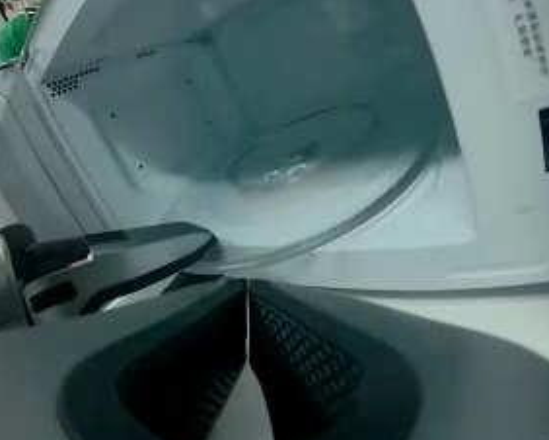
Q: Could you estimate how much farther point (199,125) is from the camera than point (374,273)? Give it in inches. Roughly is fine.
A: 9in.
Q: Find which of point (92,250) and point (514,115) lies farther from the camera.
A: Point (92,250).
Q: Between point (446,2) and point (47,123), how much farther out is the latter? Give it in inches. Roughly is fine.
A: 6in.
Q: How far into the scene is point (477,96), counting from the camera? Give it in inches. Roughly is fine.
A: 3in.
